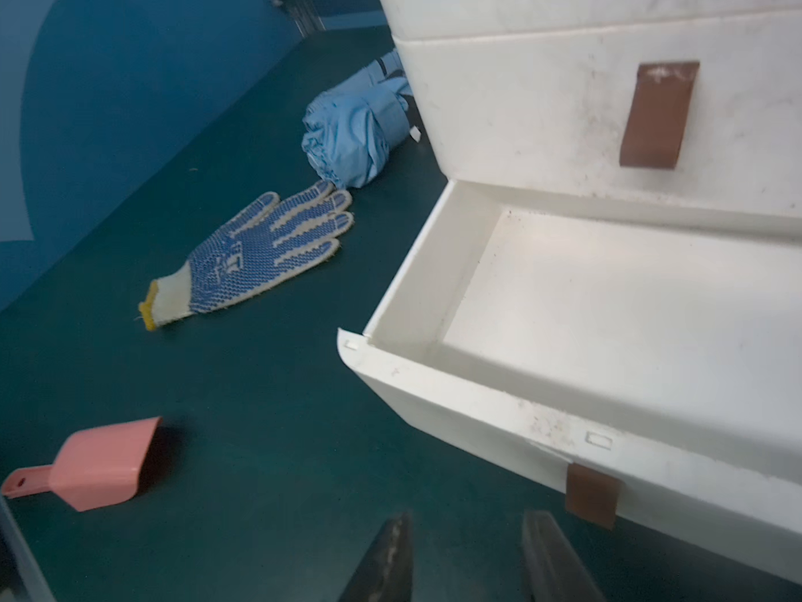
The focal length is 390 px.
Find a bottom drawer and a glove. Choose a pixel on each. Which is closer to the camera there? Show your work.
Bottom drawer: pixel (770, 366), depth ~ 21.1 cm
Glove: pixel (274, 240), depth ~ 40.4 cm
Comparison: 21.1 < 40.4
Answer: bottom drawer
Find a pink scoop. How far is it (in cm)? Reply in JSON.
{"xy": [91, 476], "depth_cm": 26.8}
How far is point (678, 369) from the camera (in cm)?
22.2
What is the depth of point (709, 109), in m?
0.154
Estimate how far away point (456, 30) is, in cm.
18.0
